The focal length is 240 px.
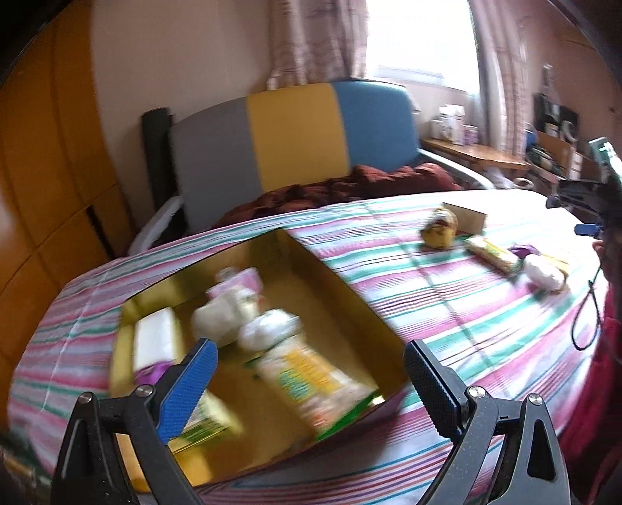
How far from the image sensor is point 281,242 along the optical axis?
0.357 m

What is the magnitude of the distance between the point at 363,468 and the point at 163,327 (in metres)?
0.283

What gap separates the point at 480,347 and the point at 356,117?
1.000 meters

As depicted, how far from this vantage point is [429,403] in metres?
0.074

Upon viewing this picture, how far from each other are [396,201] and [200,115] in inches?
35.58

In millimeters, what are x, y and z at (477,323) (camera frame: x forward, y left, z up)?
(224, -196, -60)

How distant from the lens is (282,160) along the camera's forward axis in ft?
2.983

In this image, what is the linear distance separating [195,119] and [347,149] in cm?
68.7

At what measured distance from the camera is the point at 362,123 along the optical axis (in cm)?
87.4

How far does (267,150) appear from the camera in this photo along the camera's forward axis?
2.906ft

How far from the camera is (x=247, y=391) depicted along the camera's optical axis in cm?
21.1

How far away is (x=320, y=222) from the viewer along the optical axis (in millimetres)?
461

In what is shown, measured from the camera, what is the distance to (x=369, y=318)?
22.0 centimetres

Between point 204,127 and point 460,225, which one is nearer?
point 460,225

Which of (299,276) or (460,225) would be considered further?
(460,225)

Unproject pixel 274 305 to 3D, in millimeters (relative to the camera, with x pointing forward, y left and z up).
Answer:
(301, 44, -42)

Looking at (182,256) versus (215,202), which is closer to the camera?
(182,256)

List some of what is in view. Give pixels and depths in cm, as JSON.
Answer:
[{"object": "open gold-lined cardboard box", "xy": [350, 287], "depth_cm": 23.2}, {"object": "armchair", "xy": [296, 132], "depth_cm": 86.7}, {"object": "white block", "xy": [154, 342], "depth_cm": 25.0}]
